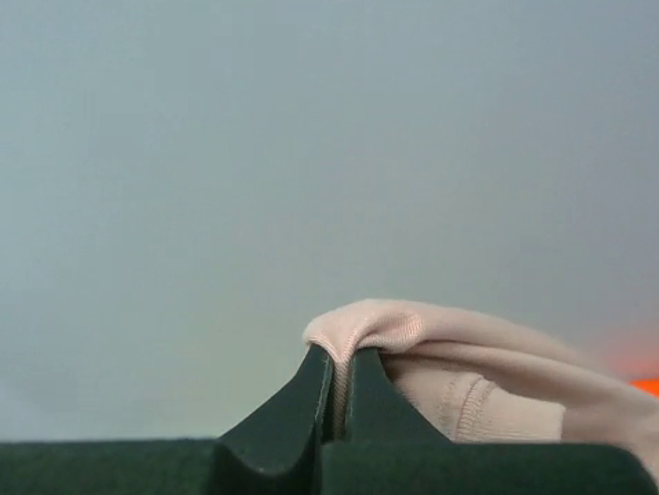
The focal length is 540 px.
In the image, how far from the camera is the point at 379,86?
38.2 cm

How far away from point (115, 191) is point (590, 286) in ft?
1.451

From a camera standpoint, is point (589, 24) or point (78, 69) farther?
point (78, 69)

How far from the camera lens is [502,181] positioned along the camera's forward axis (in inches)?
16.24

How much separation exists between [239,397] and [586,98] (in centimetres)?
58.3

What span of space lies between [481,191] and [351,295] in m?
0.182

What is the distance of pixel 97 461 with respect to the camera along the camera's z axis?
34mm

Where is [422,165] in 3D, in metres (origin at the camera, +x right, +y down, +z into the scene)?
(0.072, -0.063, 0.420)

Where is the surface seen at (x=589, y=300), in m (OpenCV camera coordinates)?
(0.237, 0.048, 0.477)

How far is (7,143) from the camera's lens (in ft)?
1.664

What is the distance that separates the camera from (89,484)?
0.033 metres

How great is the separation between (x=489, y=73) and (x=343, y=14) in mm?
103

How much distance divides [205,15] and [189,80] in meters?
0.054

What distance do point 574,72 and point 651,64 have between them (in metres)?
0.046

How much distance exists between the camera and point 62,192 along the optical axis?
1.767 ft

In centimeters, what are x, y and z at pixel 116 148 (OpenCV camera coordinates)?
(-18.2, -8.4, 48.1)

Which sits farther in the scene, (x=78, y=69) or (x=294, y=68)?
(x=78, y=69)

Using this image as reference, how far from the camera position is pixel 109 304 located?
66.0 centimetres

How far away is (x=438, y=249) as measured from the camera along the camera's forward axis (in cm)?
47.7

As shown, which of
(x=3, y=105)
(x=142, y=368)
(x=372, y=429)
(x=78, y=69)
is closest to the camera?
(x=372, y=429)

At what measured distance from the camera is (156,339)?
0.691 meters

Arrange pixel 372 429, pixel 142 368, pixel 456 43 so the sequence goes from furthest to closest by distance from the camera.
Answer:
pixel 142 368 > pixel 456 43 > pixel 372 429
